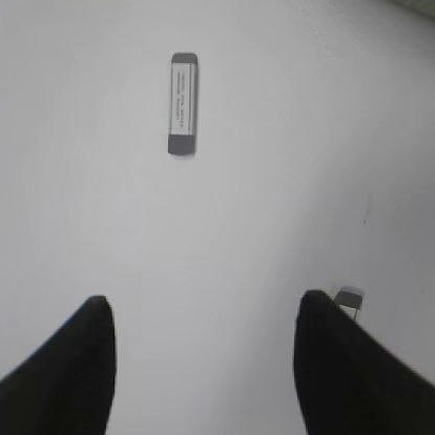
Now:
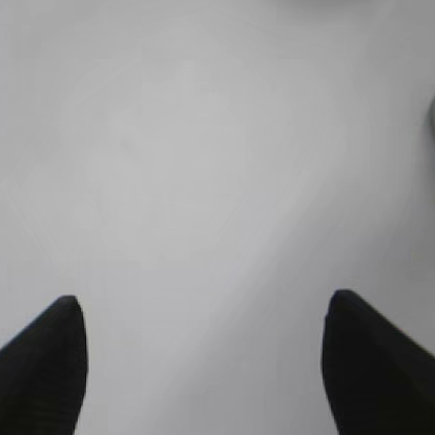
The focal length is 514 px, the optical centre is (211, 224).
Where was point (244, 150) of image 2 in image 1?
[161, 34]
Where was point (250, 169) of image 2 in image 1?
[171, 51]
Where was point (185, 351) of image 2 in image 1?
[155, 242]
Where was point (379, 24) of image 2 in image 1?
out of view
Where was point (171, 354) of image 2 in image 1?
[144, 248]
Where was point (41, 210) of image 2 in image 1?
out of view
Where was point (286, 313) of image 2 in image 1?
[240, 181]
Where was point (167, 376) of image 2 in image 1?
[145, 270]
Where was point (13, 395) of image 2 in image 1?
on the gripper
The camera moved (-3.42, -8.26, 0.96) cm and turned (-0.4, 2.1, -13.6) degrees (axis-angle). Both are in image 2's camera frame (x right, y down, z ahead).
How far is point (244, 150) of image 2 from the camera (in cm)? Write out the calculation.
Match in image 1: (161, 34)
Lens distortion: small
With the camera's turn undone = (161, 34) rotated by (0.4, -2.1, 13.6) degrees = (189, 21)
Shift in y = 21 - 150 = -129 px
Pixels from centre = 21 - 224 = -203 px
Depth = (focal length * move down - pixels from centre * move ahead) / shift = (514 * (-8.26) - (-203) * 0.96) / (-129) = (-4245.64 - (-194.88)) / (-129) = -4050.76 / (-129) = 31.4 cm
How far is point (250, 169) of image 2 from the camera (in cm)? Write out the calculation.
Match in image 1: (171, 51)
Lens distortion: small
With the camera's turn undone = (171, 51) rotated by (0.4, -2.1, 13.6) degrees = (195, 40)
Shift in y = 40 - 169 = -129 px
Pixels from centre = 40 - 224 = -184 px
Depth = (focal length * move down - pixels from centre * move ahead) / shift = (514 * (-8.26) - (-184) * 0.96) / (-129) = (-4245.64 - (-176.64)) / (-129) = -4069 / (-129) = 31.5 cm
